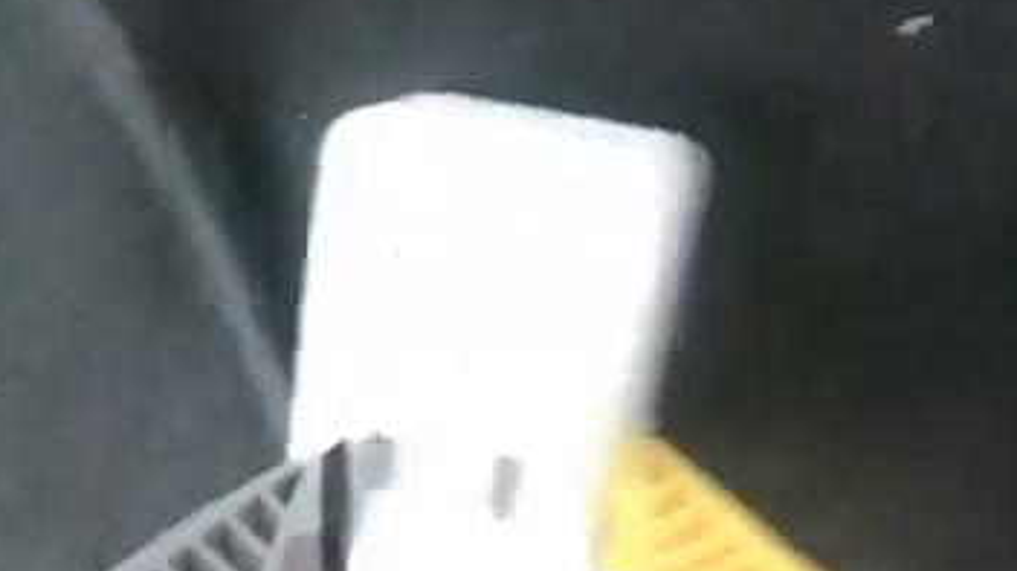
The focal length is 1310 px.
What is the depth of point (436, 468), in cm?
11.7
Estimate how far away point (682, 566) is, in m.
0.107
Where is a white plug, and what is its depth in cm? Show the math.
Pixel: (499, 352)
Edges: (295, 371), (626, 431)
Size in the image = √((626 - 295)² + (431 - 371)²) = 336 px
Actual size ≈ 3.0 cm
Depth = focal length × actual size / size in the image = 1310 × 3.0 / 336 = 11.7 cm
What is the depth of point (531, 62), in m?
0.127
